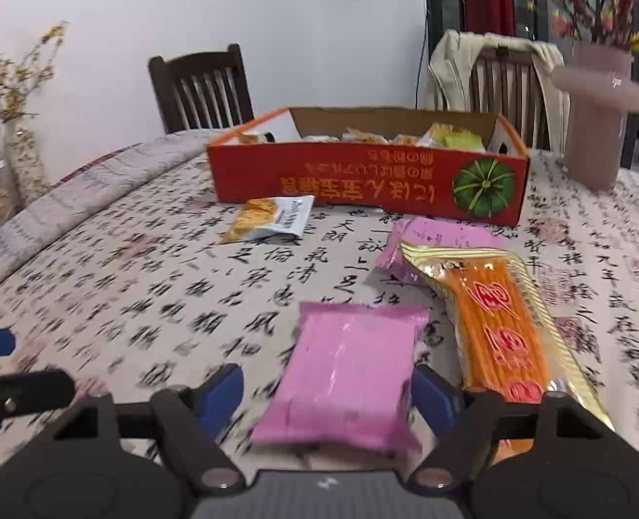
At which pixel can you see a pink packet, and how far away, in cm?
(350, 373), 16.4 cm

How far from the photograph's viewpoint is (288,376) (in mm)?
167

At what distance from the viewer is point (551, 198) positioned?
36.0cm

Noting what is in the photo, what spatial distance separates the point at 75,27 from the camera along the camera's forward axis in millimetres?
600

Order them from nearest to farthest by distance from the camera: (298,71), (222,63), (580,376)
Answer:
1. (580,376)
2. (222,63)
3. (298,71)

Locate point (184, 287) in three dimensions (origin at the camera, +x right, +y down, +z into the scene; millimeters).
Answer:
(-107, 21, 274)

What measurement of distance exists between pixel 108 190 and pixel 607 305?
62.8cm

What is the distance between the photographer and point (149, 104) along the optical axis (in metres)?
0.90

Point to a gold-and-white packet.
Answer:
(273, 218)

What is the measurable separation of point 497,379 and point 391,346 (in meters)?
0.06

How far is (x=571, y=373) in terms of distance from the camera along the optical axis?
157 mm

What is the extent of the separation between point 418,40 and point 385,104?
39.2cm

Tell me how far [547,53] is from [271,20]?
1093mm

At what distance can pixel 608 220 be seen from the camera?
31.2 centimetres

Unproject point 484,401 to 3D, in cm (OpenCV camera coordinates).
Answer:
(4.2, 3.6, 8.2)

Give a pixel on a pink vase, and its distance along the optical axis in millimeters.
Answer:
(597,102), 332 millimeters

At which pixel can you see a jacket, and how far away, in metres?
(451, 67), 1.022 metres

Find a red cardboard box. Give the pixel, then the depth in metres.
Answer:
[367,178], 0.333 metres

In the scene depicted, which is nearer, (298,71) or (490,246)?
(490,246)

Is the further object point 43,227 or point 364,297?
point 43,227

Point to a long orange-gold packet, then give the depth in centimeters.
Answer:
(499,324), 17.6 centimeters

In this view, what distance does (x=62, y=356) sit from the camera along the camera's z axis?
0.21 metres

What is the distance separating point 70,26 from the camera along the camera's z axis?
1.921 ft
